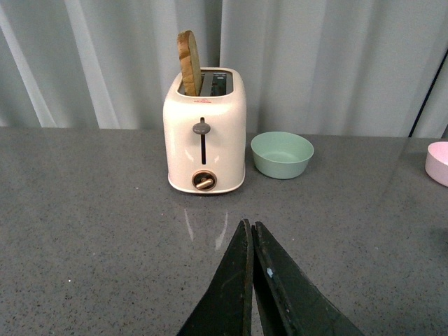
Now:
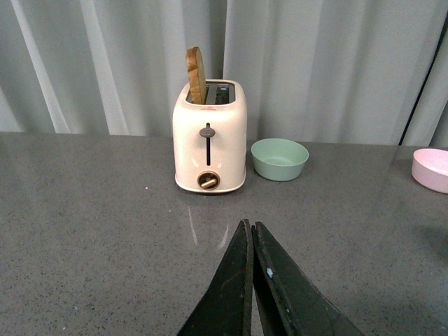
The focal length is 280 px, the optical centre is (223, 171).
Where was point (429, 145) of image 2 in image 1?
[442, 137]
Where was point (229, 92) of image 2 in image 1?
[226, 81]
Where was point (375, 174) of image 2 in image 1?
[385, 170]
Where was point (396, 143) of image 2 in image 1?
[406, 135]
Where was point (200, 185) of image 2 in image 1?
[195, 185]
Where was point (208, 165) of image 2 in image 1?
[203, 164]
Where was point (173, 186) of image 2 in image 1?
[167, 186]
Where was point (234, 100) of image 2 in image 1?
[231, 91]
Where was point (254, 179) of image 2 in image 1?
[254, 177]
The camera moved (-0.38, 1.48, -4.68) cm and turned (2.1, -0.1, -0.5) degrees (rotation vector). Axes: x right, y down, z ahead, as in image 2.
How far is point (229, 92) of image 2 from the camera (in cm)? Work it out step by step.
Same point in image 1: (226, 81)
Lens distortion: small
With the camera's turn undone = (226, 81) rotated by (-2.1, 0.1, 0.5) degrees = (227, 92)
Shift in x = 227 - 229 = -2 px, too small to triangulate
Estimated depth: about 54.7 cm
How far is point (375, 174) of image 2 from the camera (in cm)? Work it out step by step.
Same point in image 1: (385, 170)
Lens distortion: small
With the camera's turn undone = (385, 170) rotated by (-2.1, 0.1, 0.5) degrees = (386, 182)
Shift in x = 386 - 375 = 11 px
Pixels from centre = 386 - 223 = 163 px
Depth = (focal length * move right - pixels from centre * move ahead) / shift = (280 * (-0.38) - 163 * (-4.68)) / 11 = (-106.4 - (-762.84)) / 11 = 656.44 / 11 = 59.7 cm
